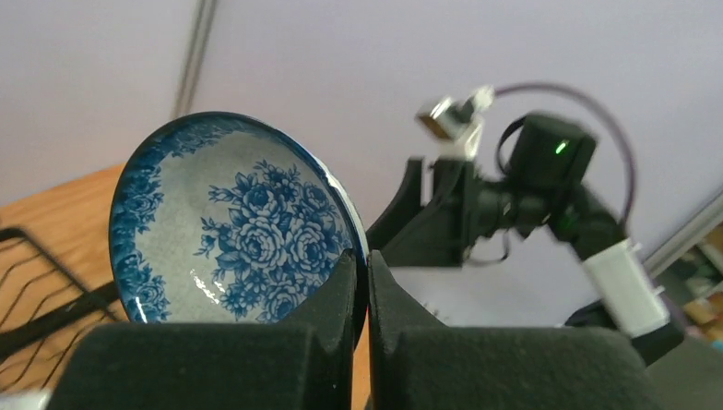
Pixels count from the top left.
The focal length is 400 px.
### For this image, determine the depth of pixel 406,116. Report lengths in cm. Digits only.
79.3

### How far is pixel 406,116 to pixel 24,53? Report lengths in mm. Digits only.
619

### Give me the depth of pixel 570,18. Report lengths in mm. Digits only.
627

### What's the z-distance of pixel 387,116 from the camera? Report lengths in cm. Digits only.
80.7

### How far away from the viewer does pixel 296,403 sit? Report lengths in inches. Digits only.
1.3

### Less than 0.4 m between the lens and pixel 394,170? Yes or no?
No.

